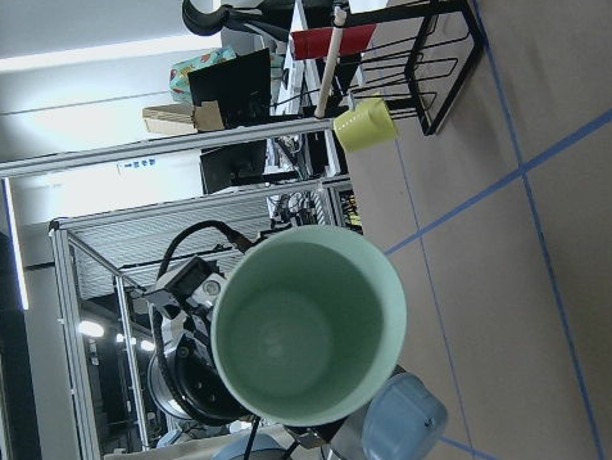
- How far away from the viewer does the spot at (466, 398) sit? Round it. Tell me briefly.
- Looks like 1.04 metres.
- is the spot at (381, 350) behind the spot at (601, 370) depth-wise
- No
- The spot at (381, 350) and the spot at (388, 166): distance? Round it. Tell me briefly.
- Close to 1.01 metres.
- Is distance camera to the spot at (388, 166) smaller than 2.3 metres?
- Yes
- Which one is more in the foreground, the spot at (463, 364) or the spot at (486, 267)? Tell me briefly.
- Going with the spot at (486, 267).
- What is the distance between the camera and the spot at (411, 26)? Round it. Tell me briefly.
- The camera is 0.98 metres from the spot at (411, 26).
- Could you work out the distance between the spot at (601, 370) and the spot at (463, 364)? Round it. Tell me briefly.
- Looks like 0.39 metres.
